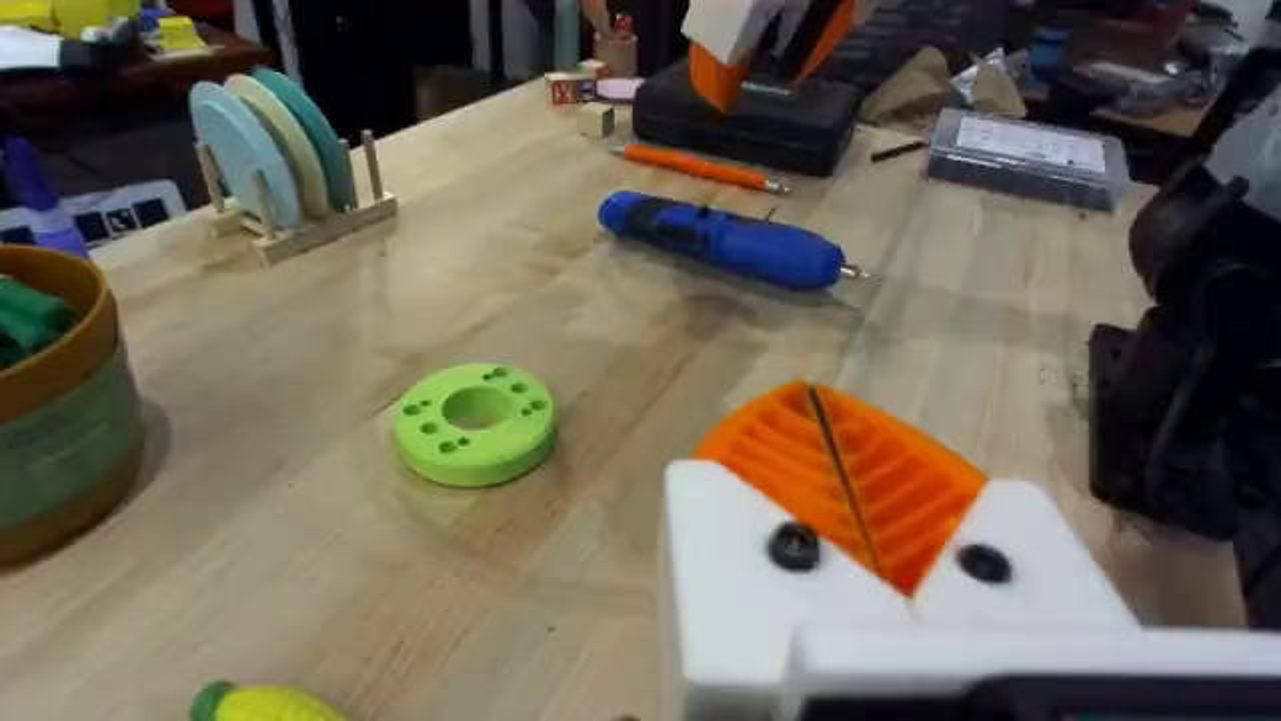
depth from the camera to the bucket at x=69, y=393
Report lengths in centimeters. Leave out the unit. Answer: 31
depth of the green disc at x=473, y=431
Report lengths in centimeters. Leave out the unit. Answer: 39
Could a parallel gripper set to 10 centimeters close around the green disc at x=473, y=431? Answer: yes
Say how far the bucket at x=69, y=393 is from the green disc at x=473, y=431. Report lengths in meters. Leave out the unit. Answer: 0.18
